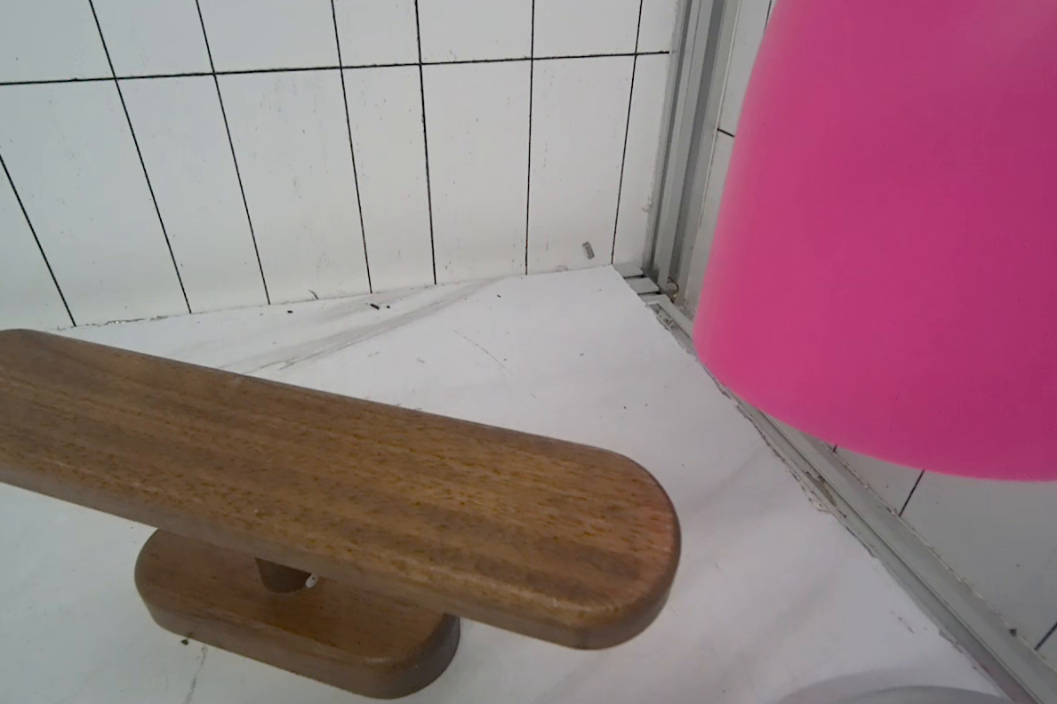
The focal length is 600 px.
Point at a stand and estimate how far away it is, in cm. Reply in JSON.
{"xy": [284, 482], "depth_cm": 17.0}
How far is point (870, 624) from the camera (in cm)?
23.1
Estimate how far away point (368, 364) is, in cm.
36.6
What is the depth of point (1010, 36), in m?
0.09
